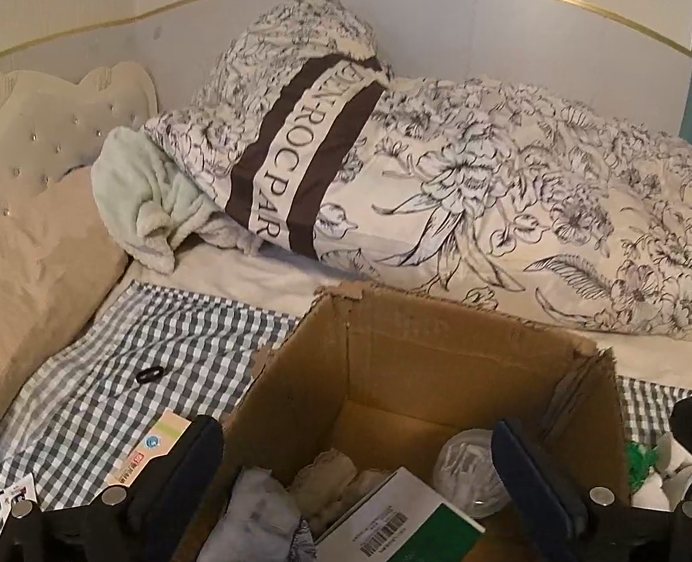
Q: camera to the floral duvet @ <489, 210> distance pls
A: 42.4 cm
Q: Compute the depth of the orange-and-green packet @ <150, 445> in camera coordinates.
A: 28.9 cm
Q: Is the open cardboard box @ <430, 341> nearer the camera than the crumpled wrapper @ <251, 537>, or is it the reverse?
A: The crumpled wrapper
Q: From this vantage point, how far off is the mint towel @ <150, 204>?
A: 54.1 cm
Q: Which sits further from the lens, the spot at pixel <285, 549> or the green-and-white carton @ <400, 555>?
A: The green-and-white carton @ <400, 555>
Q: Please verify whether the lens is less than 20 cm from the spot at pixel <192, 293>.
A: No
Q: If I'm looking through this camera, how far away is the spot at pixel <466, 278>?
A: 42.7 cm
